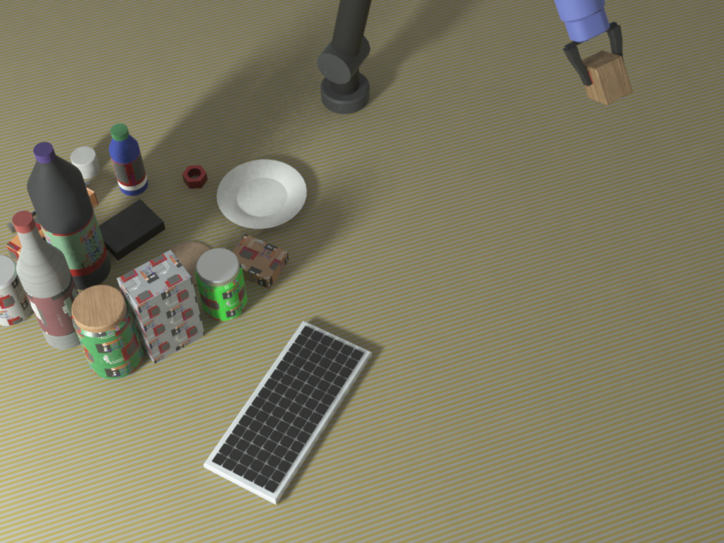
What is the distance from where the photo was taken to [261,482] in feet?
5.861

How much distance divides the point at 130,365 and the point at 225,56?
2.433 feet

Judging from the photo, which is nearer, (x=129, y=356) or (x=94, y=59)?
(x=129, y=356)

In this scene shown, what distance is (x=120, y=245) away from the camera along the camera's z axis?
2049 millimetres

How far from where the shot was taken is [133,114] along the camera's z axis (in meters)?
2.264

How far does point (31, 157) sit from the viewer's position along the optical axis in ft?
7.231

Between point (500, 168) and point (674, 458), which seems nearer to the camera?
point (674, 458)

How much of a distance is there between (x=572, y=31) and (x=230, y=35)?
2.625 ft

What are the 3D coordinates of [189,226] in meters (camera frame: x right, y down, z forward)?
(-0.308, -0.080, 2.100)

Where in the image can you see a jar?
(220, 284)

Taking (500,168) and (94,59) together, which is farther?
(94,59)

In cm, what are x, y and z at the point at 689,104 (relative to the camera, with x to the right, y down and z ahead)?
(62.6, -31.8, 225.2)

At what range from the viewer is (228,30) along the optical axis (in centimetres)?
239.7

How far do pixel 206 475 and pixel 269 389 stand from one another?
0.563 ft

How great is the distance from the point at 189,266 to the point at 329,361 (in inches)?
12.54

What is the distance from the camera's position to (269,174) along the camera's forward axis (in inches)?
85.01

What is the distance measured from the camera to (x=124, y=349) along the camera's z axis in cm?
186.1

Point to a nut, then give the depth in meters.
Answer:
(196, 181), 2.135 meters

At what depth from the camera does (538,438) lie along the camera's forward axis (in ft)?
6.038
